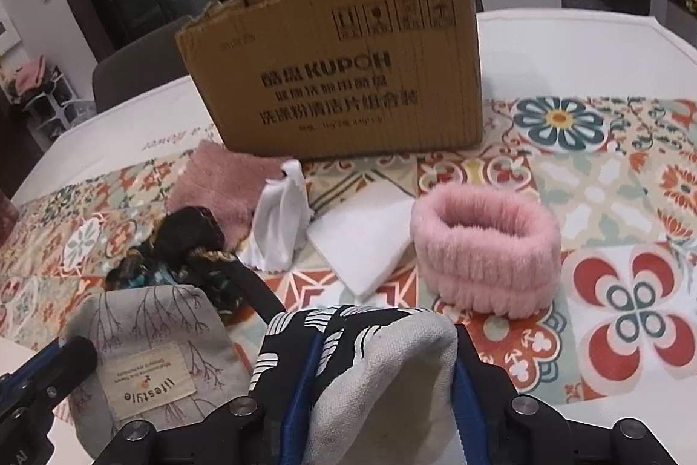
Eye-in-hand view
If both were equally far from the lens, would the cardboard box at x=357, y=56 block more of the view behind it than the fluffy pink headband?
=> Yes
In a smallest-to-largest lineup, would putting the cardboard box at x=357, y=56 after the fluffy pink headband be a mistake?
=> No
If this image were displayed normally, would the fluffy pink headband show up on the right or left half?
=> Right
